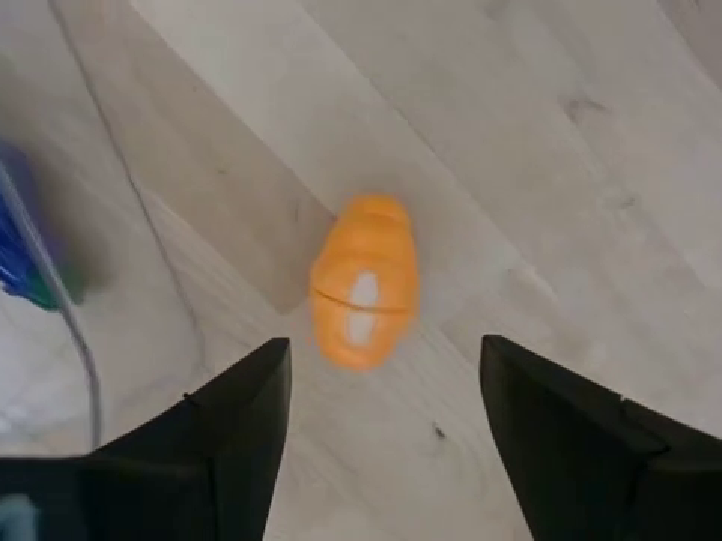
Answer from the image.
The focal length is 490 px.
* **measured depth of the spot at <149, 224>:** 8.1 in
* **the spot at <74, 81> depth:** 7.4 in
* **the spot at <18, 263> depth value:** 7.1 in
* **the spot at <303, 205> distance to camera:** 8.0 in
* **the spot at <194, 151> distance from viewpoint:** 7.7 in
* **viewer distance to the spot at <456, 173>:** 7.9 in
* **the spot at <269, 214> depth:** 8.0 in
